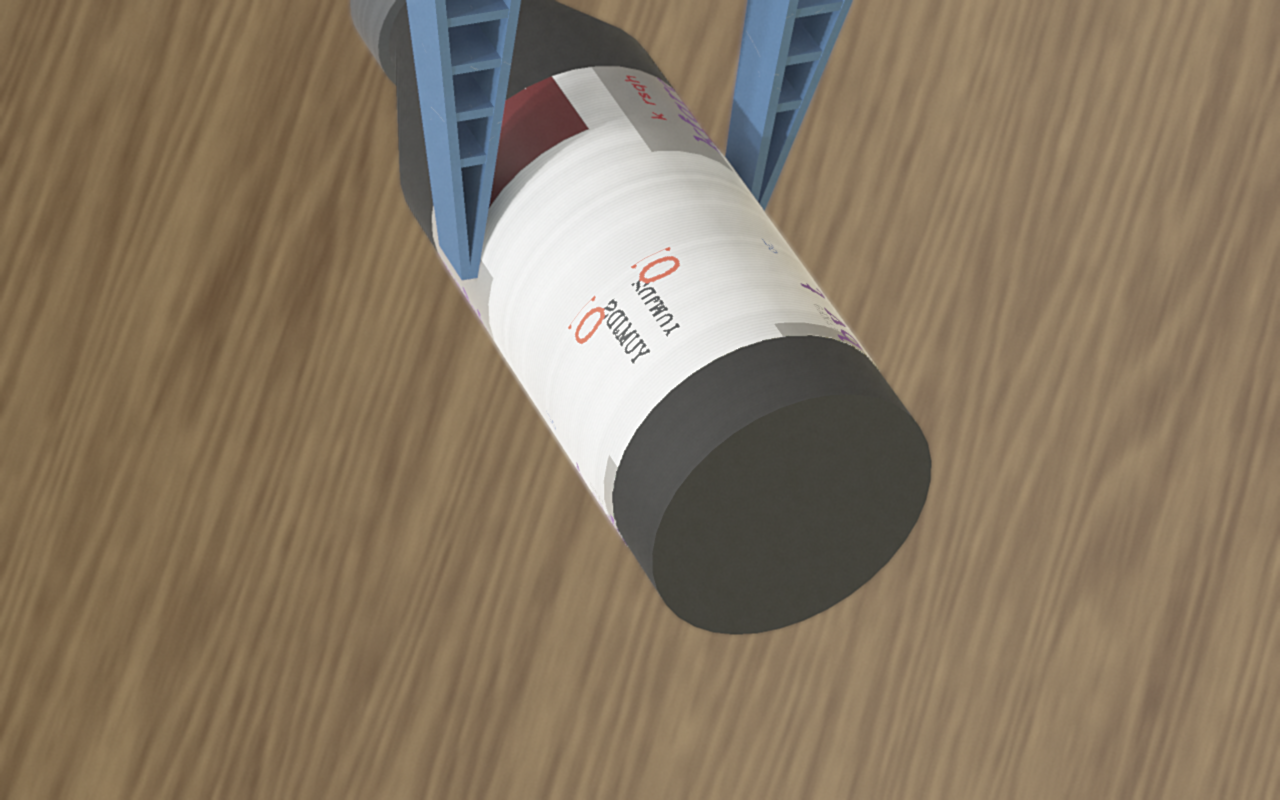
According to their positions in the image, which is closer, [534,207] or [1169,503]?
[534,207]

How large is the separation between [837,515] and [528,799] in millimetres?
1079

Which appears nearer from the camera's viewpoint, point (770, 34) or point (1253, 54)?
point (770, 34)

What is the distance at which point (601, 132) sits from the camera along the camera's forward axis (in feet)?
2.683

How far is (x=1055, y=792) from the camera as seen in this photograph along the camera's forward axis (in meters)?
1.868

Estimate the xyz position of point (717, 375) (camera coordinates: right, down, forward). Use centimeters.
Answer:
(1.2, -0.4, 77.7)

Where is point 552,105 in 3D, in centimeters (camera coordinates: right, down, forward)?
(-1.4, -4.8, 82.4)

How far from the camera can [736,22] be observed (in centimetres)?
195.5

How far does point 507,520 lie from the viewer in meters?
1.892

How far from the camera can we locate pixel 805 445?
2.550 ft

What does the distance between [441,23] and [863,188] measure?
1.161 meters

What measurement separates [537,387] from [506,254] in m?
0.023

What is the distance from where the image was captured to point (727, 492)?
77.6 cm

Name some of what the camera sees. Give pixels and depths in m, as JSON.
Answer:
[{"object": "bottle", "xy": [671, 332], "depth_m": 0.785}]

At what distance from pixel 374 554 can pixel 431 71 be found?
3.603 feet

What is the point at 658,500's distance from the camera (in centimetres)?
77.5

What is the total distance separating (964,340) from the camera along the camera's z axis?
1.920 m

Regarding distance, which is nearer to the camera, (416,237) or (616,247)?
(616,247)
